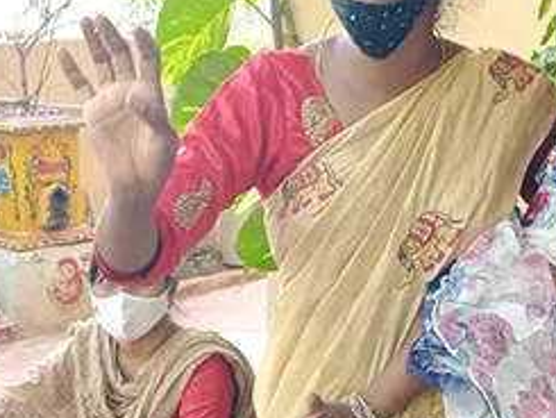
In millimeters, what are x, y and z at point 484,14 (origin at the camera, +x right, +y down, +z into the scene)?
(520, -489, 3141)

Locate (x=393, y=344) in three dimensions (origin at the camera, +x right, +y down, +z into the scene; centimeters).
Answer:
(17, 19, 178)

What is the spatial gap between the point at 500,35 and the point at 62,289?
3.82 meters

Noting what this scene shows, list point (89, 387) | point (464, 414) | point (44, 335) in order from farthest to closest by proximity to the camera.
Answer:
point (44, 335) > point (89, 387) > point (464, 414)

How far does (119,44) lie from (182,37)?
2105 mm

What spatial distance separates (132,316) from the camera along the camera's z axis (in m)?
2.96

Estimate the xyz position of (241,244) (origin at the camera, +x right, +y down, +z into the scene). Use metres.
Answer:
(-0.10, 0.10, 3.41)

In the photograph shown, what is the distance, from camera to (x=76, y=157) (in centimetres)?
644

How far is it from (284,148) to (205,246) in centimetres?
591

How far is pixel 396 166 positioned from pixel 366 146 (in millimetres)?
54

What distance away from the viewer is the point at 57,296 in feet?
21.1

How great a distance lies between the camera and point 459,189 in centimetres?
181

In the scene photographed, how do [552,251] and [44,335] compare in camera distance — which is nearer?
[552,251]

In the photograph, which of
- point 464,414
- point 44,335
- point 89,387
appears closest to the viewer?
point 464,414

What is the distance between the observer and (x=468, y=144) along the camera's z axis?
185cm

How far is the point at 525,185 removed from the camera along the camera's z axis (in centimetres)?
195

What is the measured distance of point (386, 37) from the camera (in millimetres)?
1839

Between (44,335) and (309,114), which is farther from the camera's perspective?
(44,335)

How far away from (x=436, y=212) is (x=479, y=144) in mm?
131

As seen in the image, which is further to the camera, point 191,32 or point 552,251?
point 191,32

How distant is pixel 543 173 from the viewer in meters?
1.90

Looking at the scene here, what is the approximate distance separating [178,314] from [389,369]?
1.70 m

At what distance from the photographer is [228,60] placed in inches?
132
